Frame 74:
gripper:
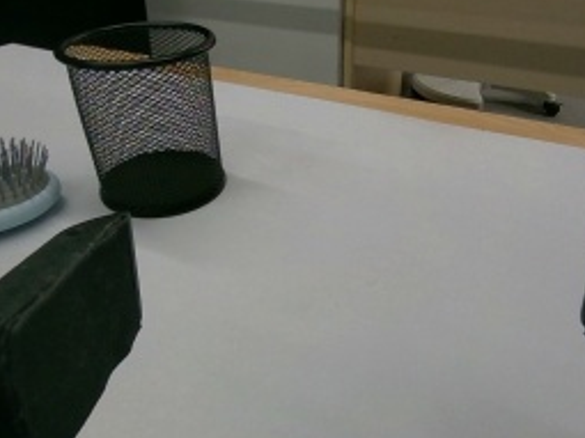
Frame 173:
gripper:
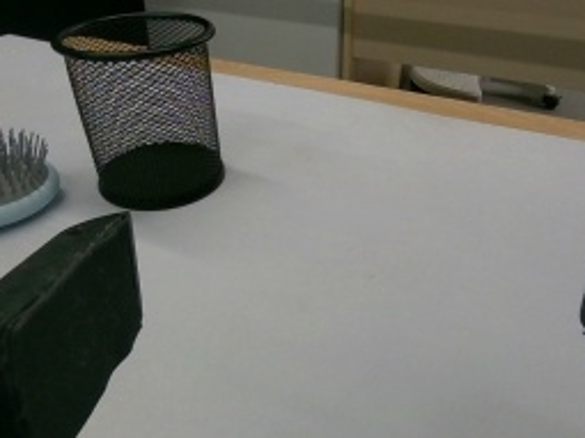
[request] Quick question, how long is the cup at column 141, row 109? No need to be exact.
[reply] approx. 13 cm
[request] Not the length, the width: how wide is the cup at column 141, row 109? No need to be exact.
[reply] approx. 7 cm
